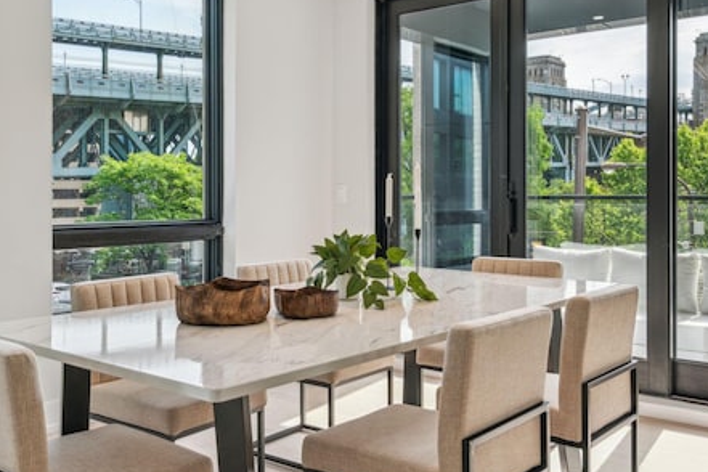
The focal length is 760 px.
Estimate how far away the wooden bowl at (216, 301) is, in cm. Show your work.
Edge pixels: (174, 301), (270, 301)
Physical size: about 27.2 cm
Size in pixels = 270 - 174 = 96 px
Depth = focal length * physical size / size in pixels = 760 * 27.2 / 96 = 215.3 cm
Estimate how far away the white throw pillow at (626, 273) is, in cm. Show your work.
Edge pixels: (640, 249), (640, 313)
Physical size: about 32.5 cm
Size in pixels = 313 - 249 = 64 px
Depth = focal length * physical size / size in pixels = 760 * 32.5 / 64 = 385.9 cm
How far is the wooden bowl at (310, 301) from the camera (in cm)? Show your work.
Edge pixels: (275, 304), (338, 301)
Physical size: about 18.7 cm
Size in pixels = sqrt((338 - 275)^2 + (304 - 301)^2) = 63 px
Depth = focal length * physical size / size in pixels = 760 * 18.7 / 63 = 225.6 cm
